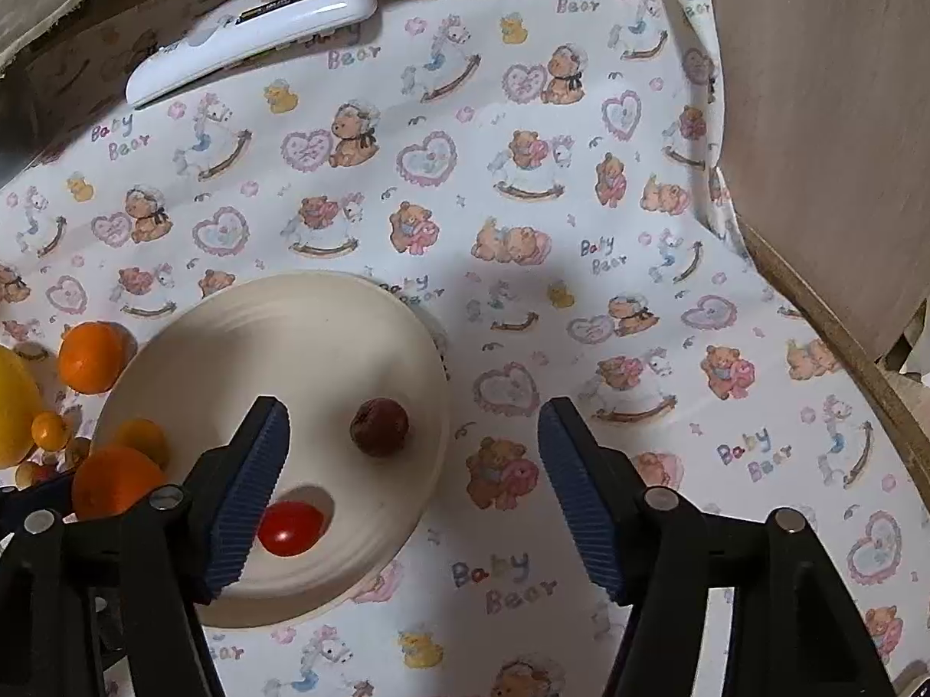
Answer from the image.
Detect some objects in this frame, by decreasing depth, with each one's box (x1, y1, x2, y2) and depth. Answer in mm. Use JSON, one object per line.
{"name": "orange fruit", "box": [57, 322, 126, 394], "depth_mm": 252}
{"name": "beige plate", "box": [94, 272, 449, 627], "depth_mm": 248}
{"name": "orange fruit", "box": [31, 411, 71, 453], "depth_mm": 228}
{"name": "orange fruit", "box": [110, 418, 170, 469], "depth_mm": 206}
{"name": "dark red grape", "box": [350, 398, 410, 457], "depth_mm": 189}
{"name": "red cherry tomato", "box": [257, 501, 325, 557], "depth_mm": 164}

